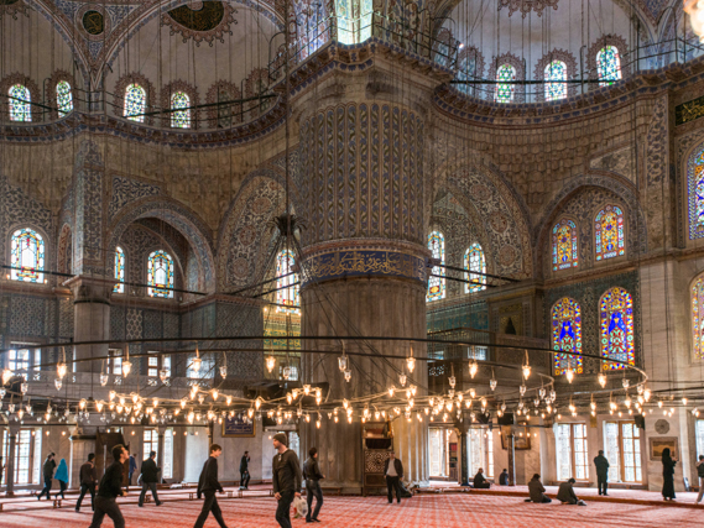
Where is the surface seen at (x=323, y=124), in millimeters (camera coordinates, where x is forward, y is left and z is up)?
(17180, 561, 2755)

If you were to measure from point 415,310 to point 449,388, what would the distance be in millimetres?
2086

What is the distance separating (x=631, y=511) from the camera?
1293 cm

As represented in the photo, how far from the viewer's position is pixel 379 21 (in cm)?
1687

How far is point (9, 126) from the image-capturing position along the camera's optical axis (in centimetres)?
2120

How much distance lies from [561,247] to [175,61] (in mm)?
10819

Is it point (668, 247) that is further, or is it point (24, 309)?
point (24, 309)

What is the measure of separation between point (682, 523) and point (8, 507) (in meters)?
10.4

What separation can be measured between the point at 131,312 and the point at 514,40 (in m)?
12.1

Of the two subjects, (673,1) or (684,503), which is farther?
(673,1)

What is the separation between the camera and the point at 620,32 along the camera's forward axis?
1974 centimetres

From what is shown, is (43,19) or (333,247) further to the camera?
(43,19)

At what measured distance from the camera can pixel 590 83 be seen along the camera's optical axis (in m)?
20.0

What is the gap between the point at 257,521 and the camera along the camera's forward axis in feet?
36.3

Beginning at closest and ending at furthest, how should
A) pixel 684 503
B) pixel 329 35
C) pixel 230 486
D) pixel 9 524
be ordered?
1. pixel 9 524
2. pixel 684 503
3. pixel 329 35
4. pixel 230 486

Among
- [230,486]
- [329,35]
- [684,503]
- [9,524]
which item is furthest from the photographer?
[230,486]

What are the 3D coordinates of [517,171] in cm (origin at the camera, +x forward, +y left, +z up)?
(2075, -393, 220)

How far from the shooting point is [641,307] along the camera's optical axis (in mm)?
18149

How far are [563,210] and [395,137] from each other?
18.4ft

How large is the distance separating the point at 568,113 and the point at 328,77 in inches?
245

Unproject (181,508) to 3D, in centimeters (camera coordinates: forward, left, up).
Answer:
(1321, 260, -372)

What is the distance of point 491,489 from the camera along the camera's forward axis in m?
18.6

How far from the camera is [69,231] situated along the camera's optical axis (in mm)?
21681
